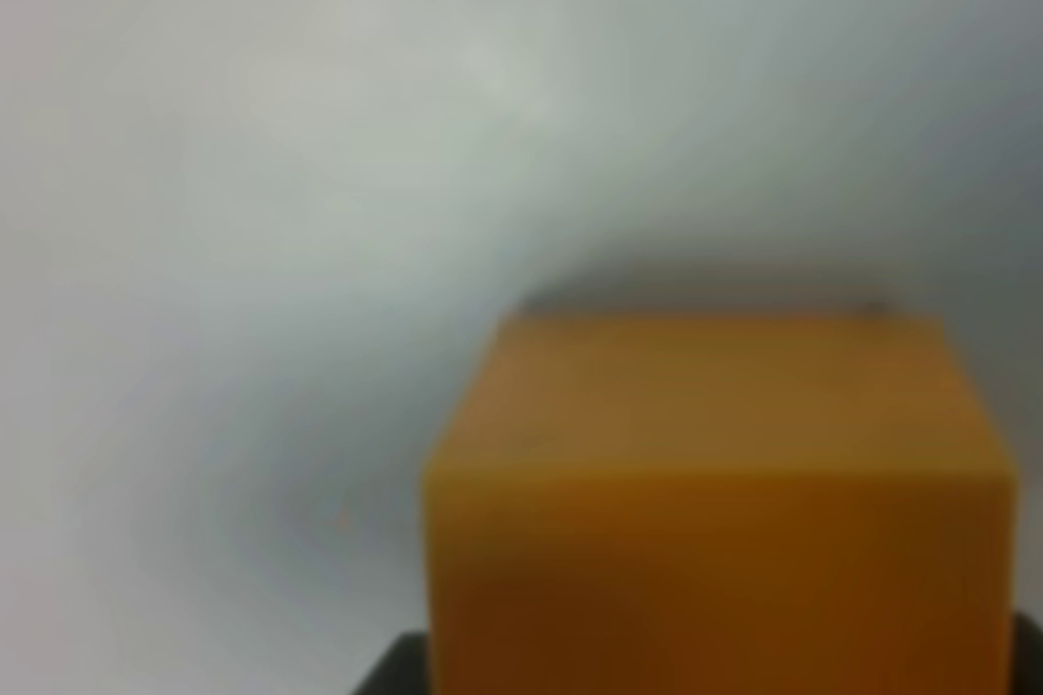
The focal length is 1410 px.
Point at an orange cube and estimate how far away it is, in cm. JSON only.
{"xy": [716, 572], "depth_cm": 10.3}
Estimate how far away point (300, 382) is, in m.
0.132
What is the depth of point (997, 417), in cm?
13.0
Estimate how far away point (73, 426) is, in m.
0.133
